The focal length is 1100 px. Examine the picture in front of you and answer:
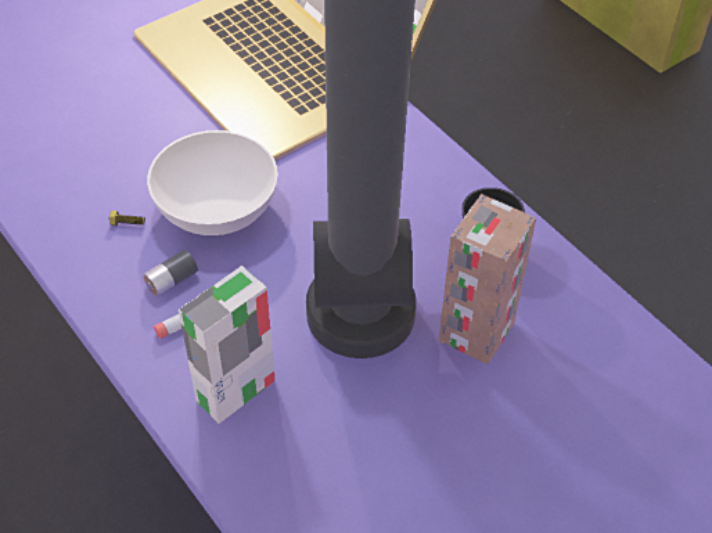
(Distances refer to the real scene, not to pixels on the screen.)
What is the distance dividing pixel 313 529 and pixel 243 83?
711mm

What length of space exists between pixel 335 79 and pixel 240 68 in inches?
26.26

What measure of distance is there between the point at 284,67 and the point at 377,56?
69.8 cm

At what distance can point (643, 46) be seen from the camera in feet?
8.404

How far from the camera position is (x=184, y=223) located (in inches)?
54.11

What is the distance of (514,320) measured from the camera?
1342 mm

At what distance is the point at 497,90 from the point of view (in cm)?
252.0

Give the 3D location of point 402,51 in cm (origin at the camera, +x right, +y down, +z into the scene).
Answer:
(4.1, -18.8, 96.6)

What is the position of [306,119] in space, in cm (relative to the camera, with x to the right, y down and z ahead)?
(-7.0, -20.8, 156.0)

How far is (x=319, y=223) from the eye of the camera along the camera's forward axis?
1.257 metres

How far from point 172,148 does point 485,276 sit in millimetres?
493

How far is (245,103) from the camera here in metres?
1.581

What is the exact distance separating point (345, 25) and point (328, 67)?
0.226 ft

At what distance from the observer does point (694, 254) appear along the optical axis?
2.214m

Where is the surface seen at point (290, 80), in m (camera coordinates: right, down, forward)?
(-0.096, -0.271, 1.610)

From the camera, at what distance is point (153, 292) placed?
1370mm

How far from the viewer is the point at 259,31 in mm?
1683
